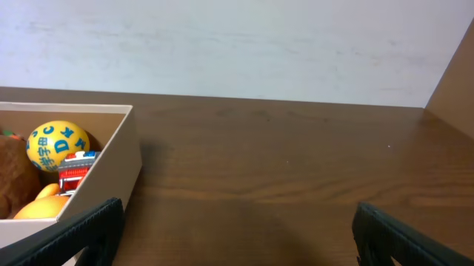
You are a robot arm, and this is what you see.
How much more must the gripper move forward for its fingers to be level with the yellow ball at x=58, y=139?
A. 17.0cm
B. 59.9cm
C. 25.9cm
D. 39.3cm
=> A
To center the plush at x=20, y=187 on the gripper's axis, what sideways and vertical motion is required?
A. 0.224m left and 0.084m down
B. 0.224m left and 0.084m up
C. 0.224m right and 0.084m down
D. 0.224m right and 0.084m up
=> A
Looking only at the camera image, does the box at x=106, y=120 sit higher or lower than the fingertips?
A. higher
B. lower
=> A
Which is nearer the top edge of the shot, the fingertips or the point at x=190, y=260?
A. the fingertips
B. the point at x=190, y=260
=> A
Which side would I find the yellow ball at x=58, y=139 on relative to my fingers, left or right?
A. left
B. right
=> A
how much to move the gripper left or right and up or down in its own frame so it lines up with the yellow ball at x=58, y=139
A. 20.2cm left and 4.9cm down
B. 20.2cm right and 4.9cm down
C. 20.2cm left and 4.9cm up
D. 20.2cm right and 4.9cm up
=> A
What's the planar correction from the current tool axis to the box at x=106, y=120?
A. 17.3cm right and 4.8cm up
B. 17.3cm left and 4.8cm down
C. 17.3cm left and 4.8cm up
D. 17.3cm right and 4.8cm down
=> B
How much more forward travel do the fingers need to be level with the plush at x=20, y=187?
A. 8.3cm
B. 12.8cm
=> B
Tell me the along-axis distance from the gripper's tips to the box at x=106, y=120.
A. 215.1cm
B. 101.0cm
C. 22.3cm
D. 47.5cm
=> C
